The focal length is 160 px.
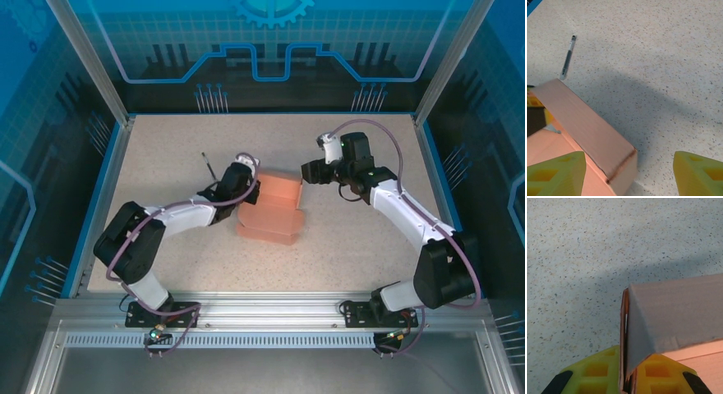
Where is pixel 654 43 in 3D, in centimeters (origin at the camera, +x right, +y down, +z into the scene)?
(6.8, -12.3, 36.3)

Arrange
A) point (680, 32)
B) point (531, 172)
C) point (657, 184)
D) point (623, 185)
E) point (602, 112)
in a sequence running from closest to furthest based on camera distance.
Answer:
point (531, 172) < point (623, 185) < point (657, 184) < point (602, 112) < point (680, 32)

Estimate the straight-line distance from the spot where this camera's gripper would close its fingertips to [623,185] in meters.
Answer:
0.11

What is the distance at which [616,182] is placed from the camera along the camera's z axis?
151 millimetres

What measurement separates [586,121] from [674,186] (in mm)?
171

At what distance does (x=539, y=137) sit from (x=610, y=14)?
371mm

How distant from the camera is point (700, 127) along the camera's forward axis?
0.26m

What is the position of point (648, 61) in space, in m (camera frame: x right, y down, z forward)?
(0.051, -0.078, 0.347)

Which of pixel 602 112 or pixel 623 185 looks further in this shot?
pixel 602 112

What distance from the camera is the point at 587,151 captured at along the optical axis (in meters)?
0.15

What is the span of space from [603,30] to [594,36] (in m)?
0.03

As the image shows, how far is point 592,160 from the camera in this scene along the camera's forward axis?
145 millimetres

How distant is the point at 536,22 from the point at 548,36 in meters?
0.12

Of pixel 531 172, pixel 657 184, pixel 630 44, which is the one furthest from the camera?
pixel 630 44

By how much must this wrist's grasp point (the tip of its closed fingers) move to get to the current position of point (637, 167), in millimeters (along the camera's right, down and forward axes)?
(18, 81, 170)

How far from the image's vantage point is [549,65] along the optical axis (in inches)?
17.46

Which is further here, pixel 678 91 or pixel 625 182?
pixel 678 91

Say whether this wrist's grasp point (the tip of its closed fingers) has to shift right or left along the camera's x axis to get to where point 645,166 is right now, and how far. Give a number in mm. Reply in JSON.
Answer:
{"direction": "right", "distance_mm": 31}

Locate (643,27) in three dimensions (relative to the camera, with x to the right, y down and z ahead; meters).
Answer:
(0.047, -0.176, 0.396)

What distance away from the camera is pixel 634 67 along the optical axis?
353mm

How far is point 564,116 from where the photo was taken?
17.7 cm

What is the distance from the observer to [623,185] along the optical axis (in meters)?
0.18

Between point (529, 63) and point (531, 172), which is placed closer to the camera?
point (531, 172)

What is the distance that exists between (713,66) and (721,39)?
0.07 m

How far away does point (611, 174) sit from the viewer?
0.14 metres

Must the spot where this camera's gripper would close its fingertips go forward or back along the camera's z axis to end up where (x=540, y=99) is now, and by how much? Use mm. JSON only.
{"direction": "forward", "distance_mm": 102}

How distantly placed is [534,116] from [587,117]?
7.9cm
